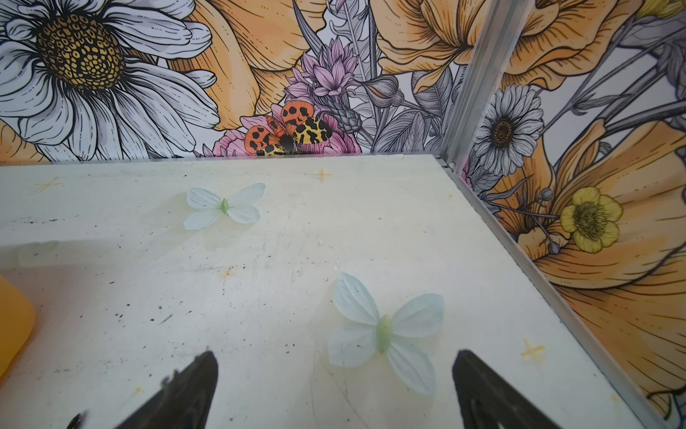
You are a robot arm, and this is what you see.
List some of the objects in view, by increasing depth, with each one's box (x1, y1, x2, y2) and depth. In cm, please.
1. pale green butterfly: [328, 273, 444, 395], 20.0 cm
2. pale green butterfly: [184, 183, 266, 231], 30.8 cm

